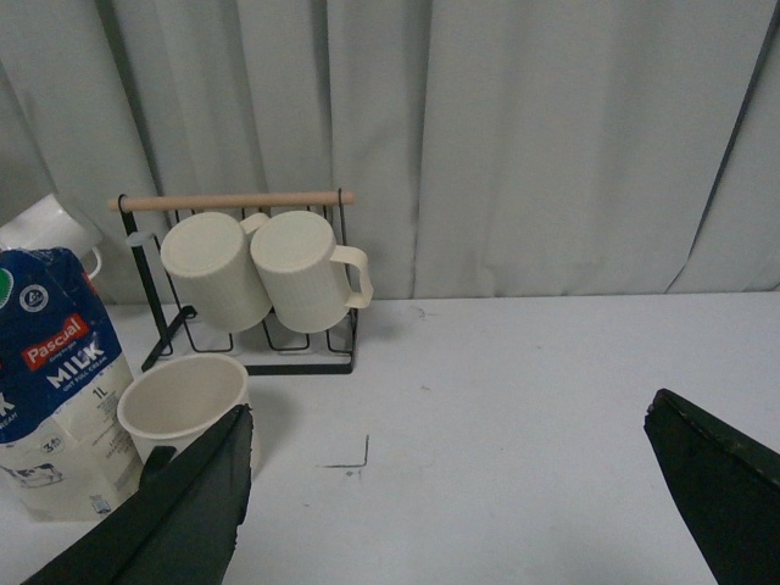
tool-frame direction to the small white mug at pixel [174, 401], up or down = down
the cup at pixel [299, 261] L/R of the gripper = left
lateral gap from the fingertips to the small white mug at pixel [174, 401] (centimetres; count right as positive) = -19.2
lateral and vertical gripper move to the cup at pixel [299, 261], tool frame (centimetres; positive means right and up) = (-8.7, -11.2)
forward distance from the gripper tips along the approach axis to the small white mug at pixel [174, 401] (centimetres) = 23.5
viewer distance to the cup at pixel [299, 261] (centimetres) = 41.7
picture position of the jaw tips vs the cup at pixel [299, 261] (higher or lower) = lower
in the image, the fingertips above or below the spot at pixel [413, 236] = below
